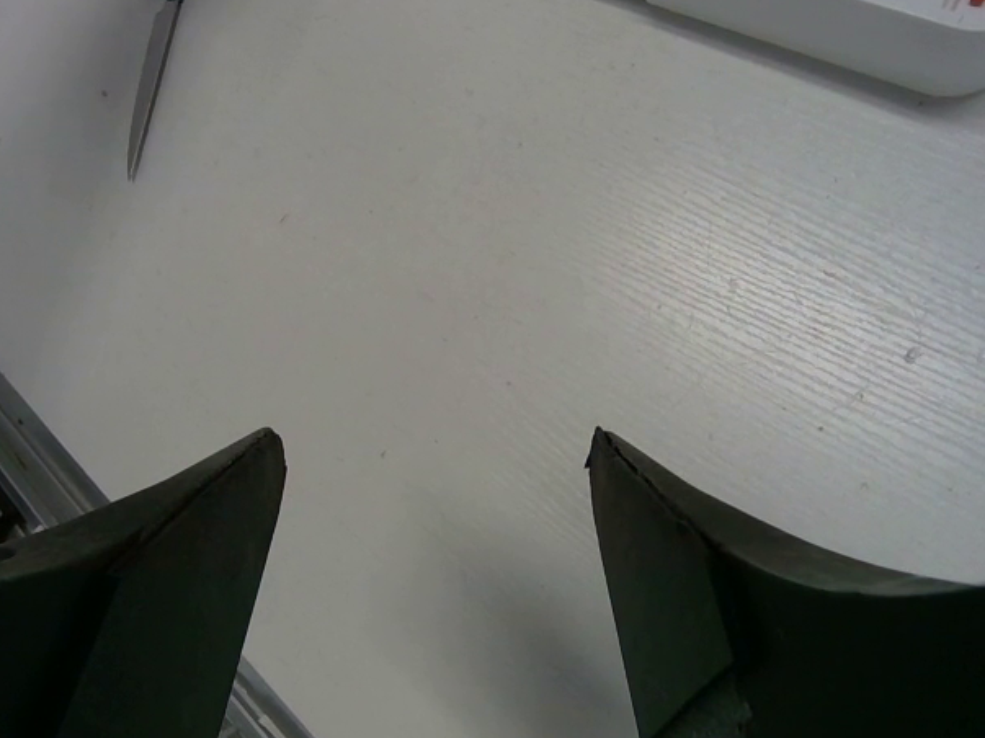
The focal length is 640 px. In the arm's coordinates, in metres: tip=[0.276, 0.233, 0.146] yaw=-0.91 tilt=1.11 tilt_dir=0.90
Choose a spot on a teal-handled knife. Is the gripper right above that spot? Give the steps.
Teal-handled knife: at (141, 111)
Where the gripper would land: (583, 462)
Error right in the image ≈ -0.284 m
Error up in the image ≈ 0.229 m
Image right, in the arm's axes = (cos(yaw), sin(yaw)) = (cos(-0.91), sin(-0.91)) = (0.614, -0.790)
Image up, in the arm's axes = (-sin(yaw), cos(yaw)) = (0.790, 0.614)
Move = error right × image right + error up × image up = -0.284 × (0.614, -0.790) + 0.229 × (0.790, 0.614) = (0.007, 0.365) m
Goal = tip + move = (0.276, 0.233) + (0.007, 0.365) = (0.283, 0.598) m
Distance to move = √(0.007² + 0.365²) = 0.365 m
Lined up (within 0.02 m)? 0.365 ≥ 0.02, so no
